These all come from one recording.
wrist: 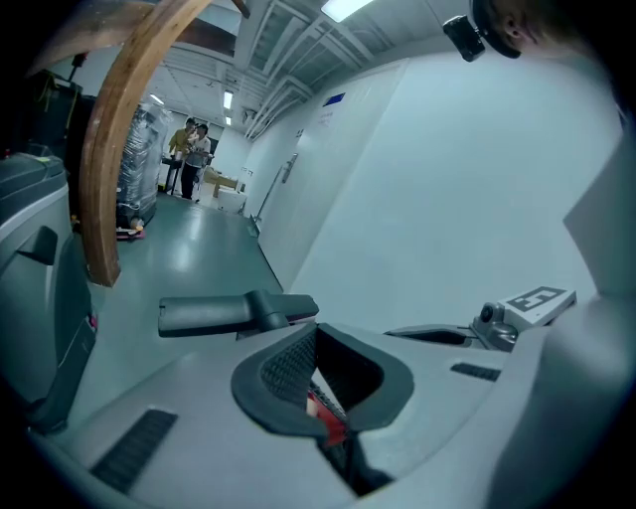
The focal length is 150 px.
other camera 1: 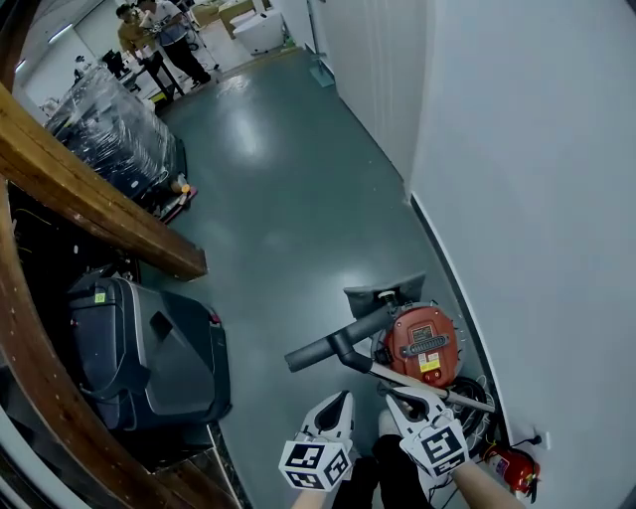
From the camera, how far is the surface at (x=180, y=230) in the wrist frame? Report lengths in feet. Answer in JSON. {"result_ft": 4.4}
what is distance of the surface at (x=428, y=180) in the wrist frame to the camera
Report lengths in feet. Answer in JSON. {"result_ft": 1.7}
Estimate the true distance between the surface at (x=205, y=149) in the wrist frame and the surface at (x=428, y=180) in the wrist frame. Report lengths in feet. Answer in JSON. {"result_ft": 12.2}
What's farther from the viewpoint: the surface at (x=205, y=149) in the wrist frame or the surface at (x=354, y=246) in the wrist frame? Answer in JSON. {"result": "surface at (x=205, y=149) in the wrist frame"}
